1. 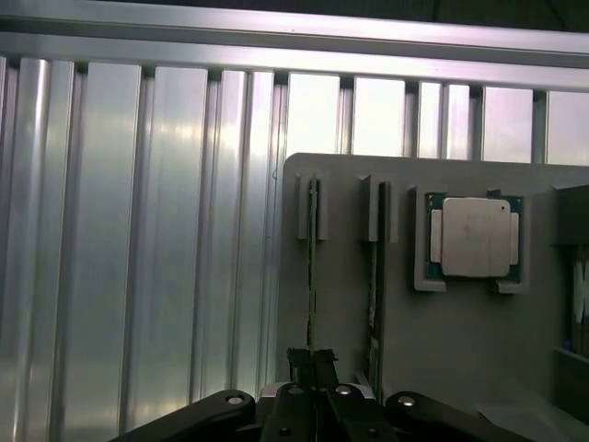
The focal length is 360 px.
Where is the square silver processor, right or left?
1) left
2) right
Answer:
2
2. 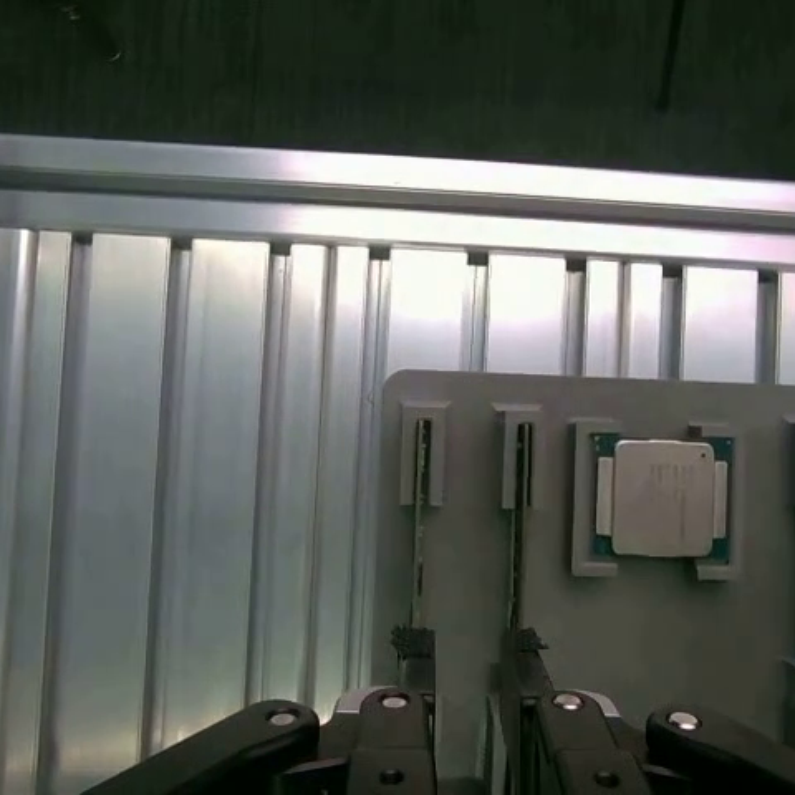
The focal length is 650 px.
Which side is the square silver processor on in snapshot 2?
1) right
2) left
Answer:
1
